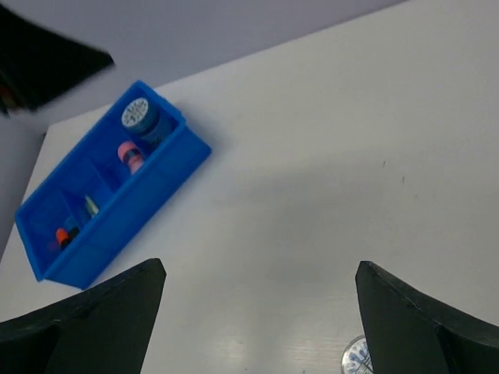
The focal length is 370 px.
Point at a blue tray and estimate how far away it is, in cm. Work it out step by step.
Pixel: (127, 200)
Edge pixels: (33, 269), (178, 110)
Size in the image = sqrt((178 - 33)**2 + (269 - 110)**2) = 215 px
Actual size ~ 34.7 cm
Distance from the camera = focal length * actual size / size in the image = 370 * 34.7 / 215 = 59.7 cm
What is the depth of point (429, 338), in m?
0.08
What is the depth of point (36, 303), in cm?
67.7
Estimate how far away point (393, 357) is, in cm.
10.4
